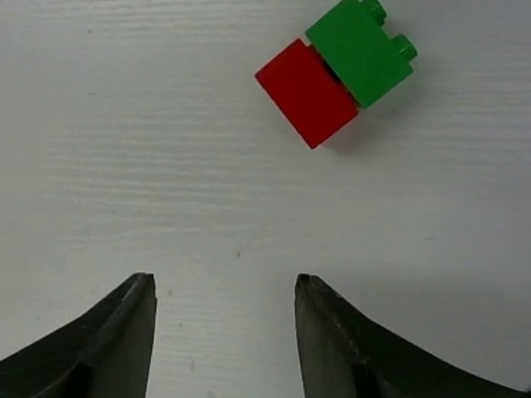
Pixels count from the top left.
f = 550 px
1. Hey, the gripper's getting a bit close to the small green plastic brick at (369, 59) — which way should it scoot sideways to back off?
left
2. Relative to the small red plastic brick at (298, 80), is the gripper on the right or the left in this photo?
left
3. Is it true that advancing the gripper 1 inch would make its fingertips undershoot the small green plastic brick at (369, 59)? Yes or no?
yes
